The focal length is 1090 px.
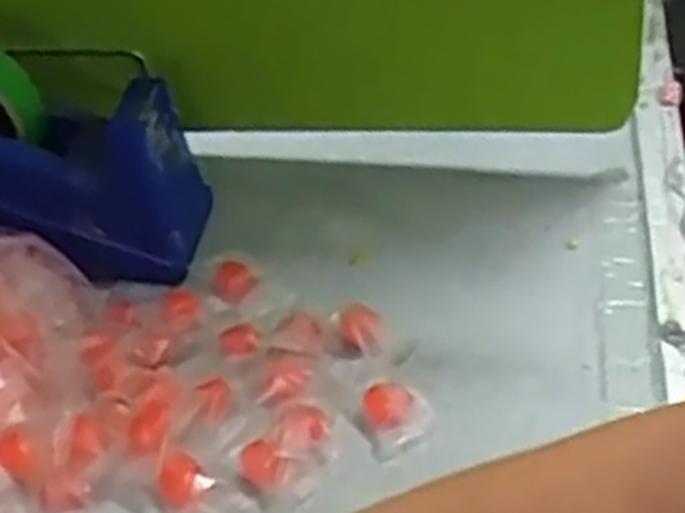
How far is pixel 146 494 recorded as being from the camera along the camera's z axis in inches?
19.13

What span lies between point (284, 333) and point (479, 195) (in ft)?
0.53

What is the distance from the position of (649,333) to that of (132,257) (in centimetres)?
26.9

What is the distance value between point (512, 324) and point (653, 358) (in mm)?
70

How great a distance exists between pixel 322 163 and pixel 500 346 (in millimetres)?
187

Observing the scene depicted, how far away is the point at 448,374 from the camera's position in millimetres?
531

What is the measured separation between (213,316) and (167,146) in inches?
3.62

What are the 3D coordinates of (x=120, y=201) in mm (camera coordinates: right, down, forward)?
(-116, -29, 564)

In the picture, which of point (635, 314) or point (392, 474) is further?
point (635, 314)

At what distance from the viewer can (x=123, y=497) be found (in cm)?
48.9

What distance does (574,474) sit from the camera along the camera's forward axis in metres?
0.32

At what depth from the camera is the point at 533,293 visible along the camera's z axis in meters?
0.57

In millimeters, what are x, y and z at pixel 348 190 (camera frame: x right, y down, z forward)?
(4, -39, 649)

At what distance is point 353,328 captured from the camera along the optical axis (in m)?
0.54

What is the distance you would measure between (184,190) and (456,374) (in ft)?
0.59

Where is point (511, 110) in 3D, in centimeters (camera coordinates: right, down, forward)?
(10.4, -9.1, 68.0)

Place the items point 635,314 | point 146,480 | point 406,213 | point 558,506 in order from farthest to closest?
point 406,213, point 635,314, point 146,480, point 558,506

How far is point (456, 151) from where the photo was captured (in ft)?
2.12

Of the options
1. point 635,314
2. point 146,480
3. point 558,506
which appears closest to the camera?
point 558,506

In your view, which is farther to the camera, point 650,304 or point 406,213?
point 406,213

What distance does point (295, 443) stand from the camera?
488mm

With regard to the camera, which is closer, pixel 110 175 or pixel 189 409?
pixel 189 409

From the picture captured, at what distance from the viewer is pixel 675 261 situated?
0.58 meters
